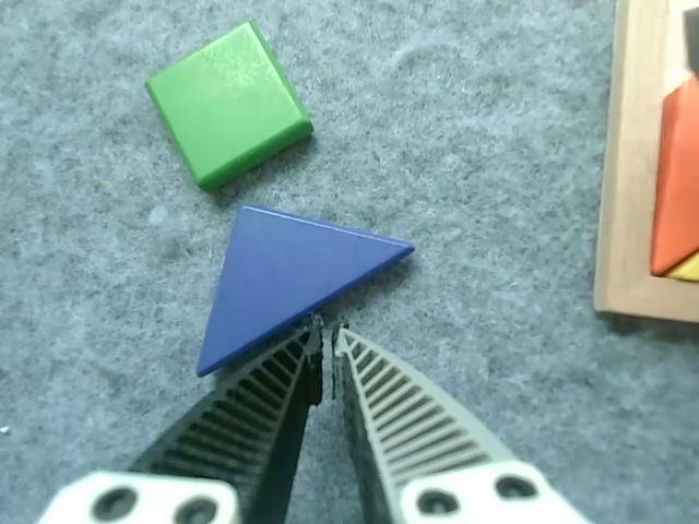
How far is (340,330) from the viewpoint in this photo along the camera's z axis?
12.2 centimetres

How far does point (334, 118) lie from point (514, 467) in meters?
0.10

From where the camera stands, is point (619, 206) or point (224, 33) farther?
point (224, 33)

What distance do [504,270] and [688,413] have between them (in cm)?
5.7

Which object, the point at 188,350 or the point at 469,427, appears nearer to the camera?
the point at 469,427

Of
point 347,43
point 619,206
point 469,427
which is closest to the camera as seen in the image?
point 469,427

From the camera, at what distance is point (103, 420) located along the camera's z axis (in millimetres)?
137

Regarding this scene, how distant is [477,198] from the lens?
0.440 ft

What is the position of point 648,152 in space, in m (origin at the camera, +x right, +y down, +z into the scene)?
(0.074, -0.027, 0.123)

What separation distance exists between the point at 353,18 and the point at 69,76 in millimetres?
87

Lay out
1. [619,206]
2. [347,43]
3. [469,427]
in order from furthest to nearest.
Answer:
[347,43] → [619,206] → [469,427]

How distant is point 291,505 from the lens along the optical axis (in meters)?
0.13

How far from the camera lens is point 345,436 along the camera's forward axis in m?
0.13

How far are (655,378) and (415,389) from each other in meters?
0.07

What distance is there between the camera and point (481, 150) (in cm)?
13.5

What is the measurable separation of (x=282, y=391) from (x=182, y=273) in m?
0.06

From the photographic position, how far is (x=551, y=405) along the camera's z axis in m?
0.13

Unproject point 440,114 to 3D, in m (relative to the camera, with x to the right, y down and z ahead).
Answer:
(0.026, -0.041, 0.137)

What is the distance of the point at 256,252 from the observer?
12.9 cm

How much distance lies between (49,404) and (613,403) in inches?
5.97

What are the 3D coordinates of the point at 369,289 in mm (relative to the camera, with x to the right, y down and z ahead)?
(6, 7, 135)

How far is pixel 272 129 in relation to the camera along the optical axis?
13.2 cm
